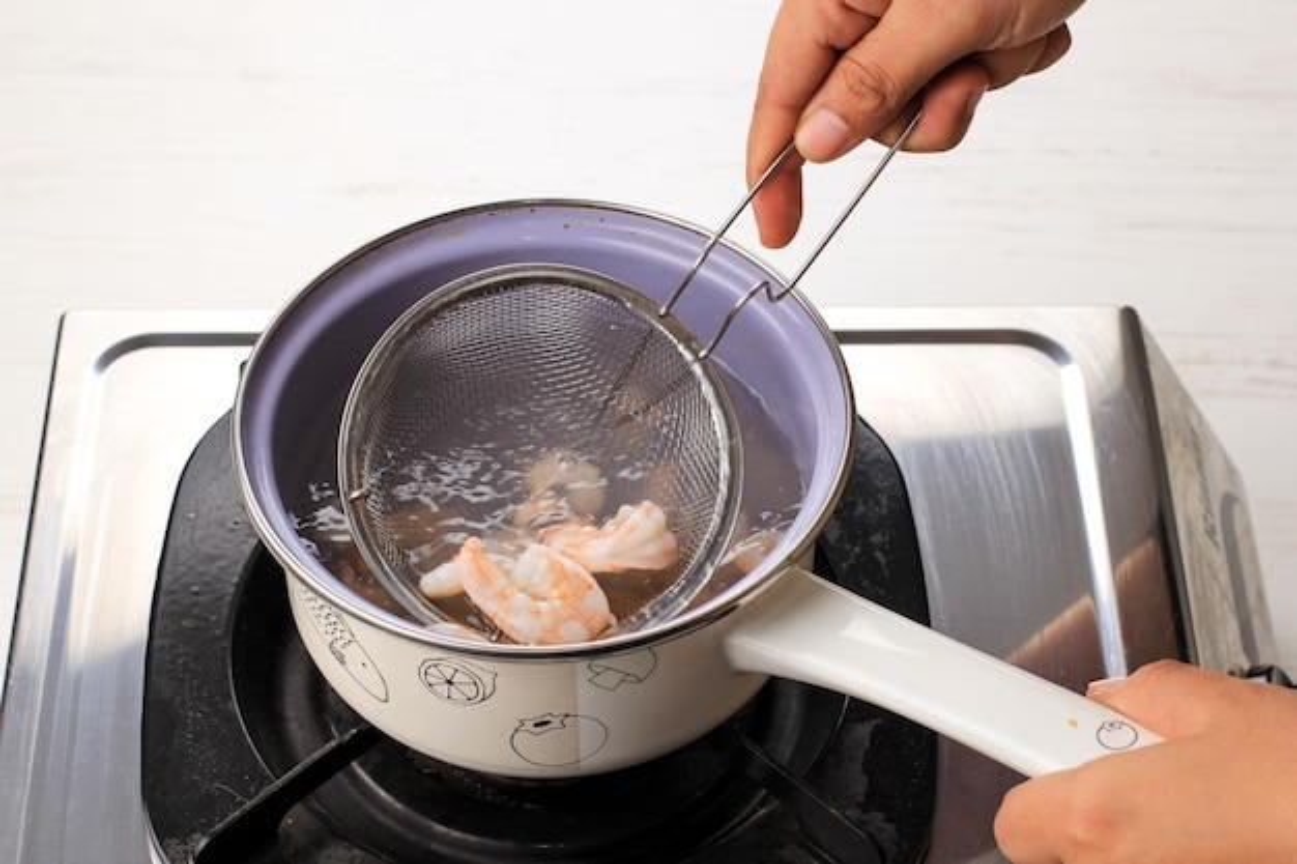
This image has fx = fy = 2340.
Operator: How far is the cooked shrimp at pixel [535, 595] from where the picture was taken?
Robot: ~24.7 inches
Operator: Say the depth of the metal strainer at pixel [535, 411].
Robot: ~26.9 inches
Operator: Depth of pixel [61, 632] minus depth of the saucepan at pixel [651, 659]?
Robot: ~3.8 inches
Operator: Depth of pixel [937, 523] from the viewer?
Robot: ~28.6 inches
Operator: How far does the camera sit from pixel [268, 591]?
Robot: ~27.1 inches
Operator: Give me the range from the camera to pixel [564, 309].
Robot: ~26.8 inches
